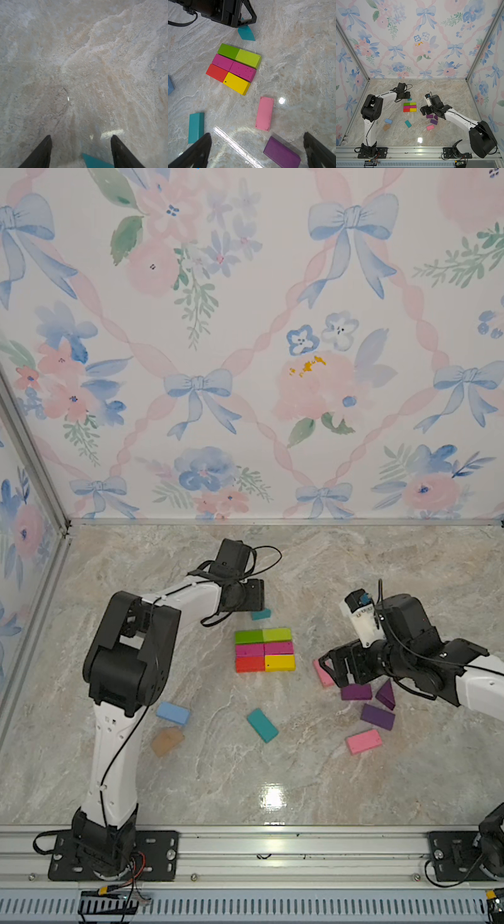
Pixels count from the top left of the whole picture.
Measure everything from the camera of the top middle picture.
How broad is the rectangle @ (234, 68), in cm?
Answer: ~2.9 cm
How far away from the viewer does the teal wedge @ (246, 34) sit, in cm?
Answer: ~24.2 cm
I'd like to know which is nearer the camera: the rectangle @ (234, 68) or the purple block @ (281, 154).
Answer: the purple block
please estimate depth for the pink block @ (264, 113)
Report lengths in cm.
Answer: ~18.9 cm
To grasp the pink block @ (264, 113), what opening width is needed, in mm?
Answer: ~29 mm
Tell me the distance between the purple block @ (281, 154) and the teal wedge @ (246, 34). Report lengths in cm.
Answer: ~25.8 cm
